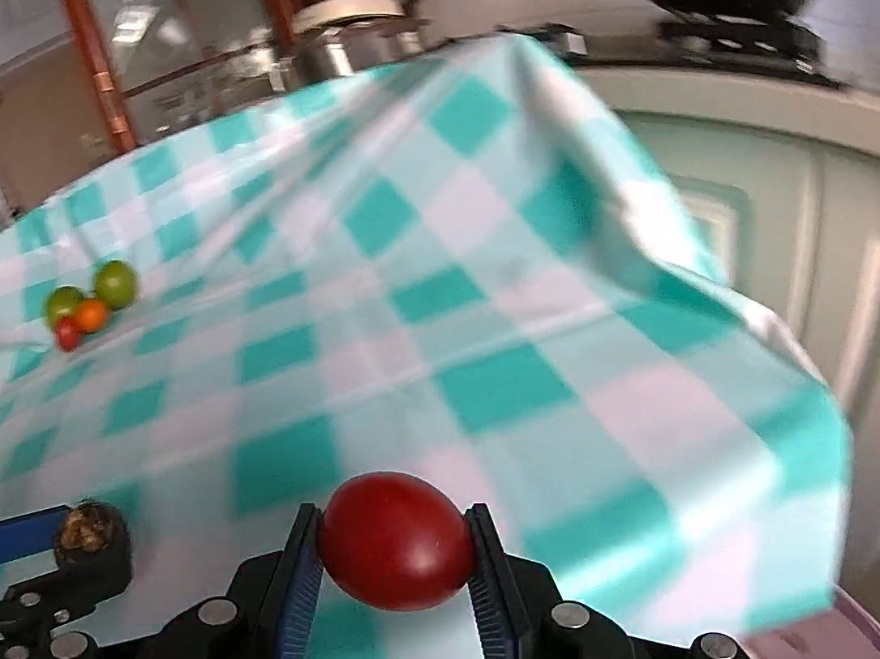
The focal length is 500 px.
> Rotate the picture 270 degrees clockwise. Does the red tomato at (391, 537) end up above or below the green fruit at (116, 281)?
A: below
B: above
B
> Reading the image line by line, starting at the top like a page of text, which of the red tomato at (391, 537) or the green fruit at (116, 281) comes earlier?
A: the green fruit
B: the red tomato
A
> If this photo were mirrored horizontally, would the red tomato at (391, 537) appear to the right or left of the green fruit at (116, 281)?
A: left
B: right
A
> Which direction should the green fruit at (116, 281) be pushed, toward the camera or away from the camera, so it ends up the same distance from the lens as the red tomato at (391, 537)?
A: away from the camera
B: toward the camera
B
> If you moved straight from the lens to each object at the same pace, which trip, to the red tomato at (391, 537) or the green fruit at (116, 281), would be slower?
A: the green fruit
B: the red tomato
A
